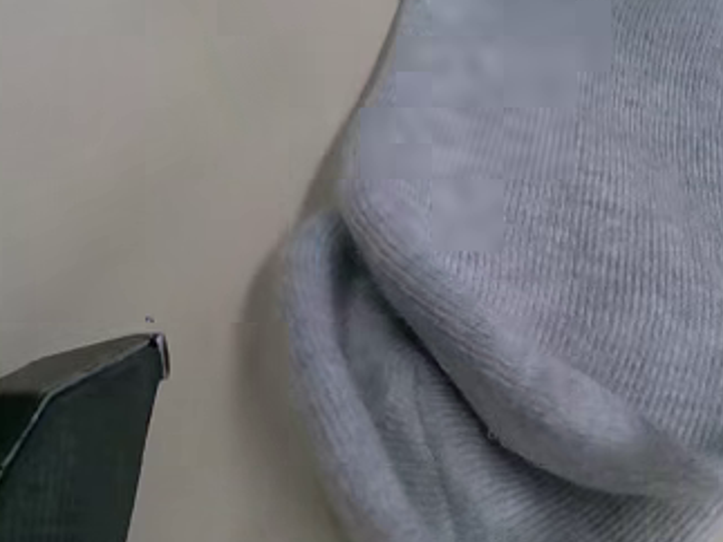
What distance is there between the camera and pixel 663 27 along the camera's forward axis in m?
0.20

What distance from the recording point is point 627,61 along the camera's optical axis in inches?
7.46

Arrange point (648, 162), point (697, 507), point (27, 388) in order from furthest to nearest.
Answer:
point (648, 162) > point (697, 507) > point (27, 388)

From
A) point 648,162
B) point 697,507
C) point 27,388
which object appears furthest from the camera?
point 648,162

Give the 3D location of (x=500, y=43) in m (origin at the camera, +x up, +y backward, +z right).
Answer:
(0.049, -0.187, 0.030)

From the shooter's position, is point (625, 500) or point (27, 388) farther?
point (625, 500)

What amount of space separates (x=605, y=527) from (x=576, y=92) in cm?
9.5

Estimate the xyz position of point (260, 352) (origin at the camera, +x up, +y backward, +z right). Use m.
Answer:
(-0.012, -0.134, -0.015)

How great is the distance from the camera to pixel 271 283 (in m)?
0.14

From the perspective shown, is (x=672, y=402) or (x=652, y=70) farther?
(x=652, y=70)

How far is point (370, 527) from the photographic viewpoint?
119 millimetres

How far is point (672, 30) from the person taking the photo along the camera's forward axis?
19.9 cm

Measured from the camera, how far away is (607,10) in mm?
201

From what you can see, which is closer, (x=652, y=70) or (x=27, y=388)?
(x=27, y=388)

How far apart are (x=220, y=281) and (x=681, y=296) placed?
0.08 m

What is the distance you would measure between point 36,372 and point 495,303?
7.2 centimetres

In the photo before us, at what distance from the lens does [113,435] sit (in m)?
0.09

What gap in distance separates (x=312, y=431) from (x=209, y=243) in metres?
0.04

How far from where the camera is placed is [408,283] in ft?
0.46

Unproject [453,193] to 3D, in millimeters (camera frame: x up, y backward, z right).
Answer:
(13, -153, 16)

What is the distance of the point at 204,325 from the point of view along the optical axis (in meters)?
0.14

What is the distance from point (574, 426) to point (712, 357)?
30 millimetres

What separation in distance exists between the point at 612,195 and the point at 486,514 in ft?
0.22
